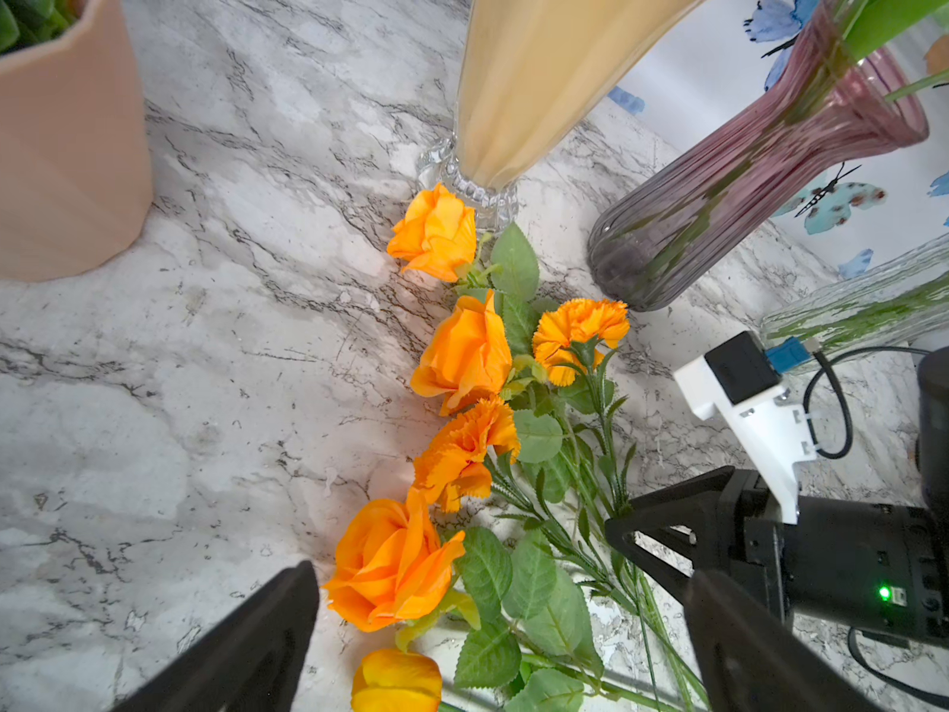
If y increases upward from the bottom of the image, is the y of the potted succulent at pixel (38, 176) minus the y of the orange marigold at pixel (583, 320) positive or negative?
Positive.
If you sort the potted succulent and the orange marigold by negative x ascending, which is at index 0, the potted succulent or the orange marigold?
The orange marigold.
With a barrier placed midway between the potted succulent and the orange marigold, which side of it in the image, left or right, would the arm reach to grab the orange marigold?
Right.
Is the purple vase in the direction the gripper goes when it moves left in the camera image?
No.
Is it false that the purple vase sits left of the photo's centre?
Yes.
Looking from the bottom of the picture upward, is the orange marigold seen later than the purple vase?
No.
